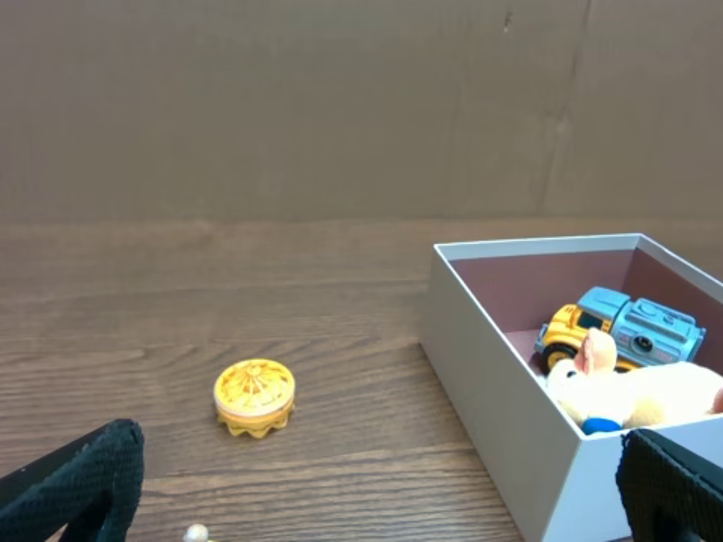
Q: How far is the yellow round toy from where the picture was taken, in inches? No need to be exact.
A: Somewhere near 13 inches.
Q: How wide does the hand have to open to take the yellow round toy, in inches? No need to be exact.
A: 2 inches
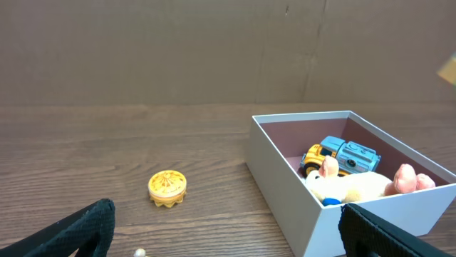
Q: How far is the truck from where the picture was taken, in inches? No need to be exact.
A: Somewhere near 13 inches.
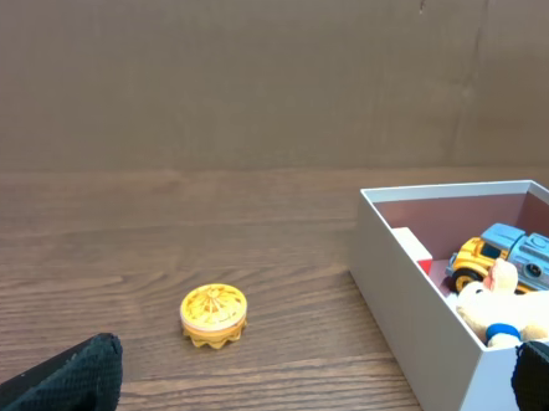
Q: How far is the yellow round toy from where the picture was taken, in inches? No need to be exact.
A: Somewhere near 13 inches.
